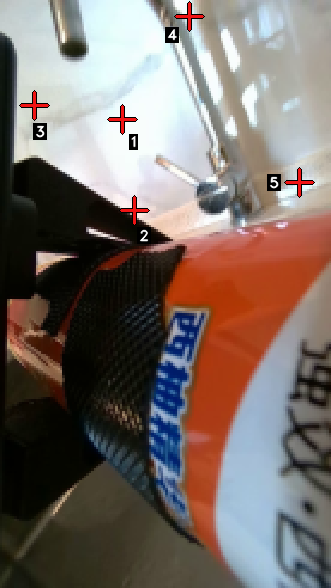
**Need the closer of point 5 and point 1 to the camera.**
point 5

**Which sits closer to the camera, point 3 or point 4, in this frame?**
point 4

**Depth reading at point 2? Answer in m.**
0.618

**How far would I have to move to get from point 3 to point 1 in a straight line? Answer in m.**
0.226

